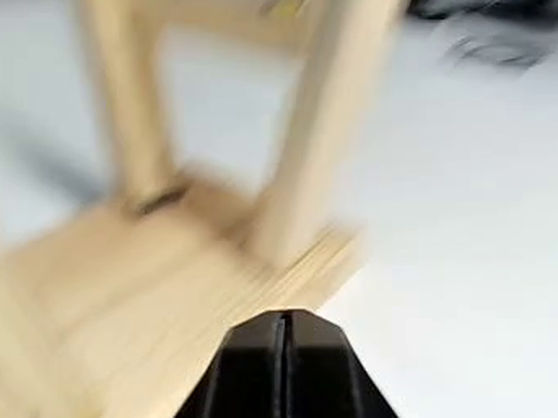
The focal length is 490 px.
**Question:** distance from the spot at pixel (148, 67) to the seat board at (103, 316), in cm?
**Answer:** Somewhere around 11.5 cm.

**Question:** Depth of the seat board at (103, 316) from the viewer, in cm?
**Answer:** Its depth is about 21.0 cm.

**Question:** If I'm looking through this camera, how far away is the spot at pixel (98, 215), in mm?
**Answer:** Maybe 272 mm.

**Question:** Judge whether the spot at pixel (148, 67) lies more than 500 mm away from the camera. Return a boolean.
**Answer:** False

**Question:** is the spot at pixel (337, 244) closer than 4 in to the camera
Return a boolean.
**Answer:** False

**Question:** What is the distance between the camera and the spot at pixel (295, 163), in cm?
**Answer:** It's 20.5 cm away.

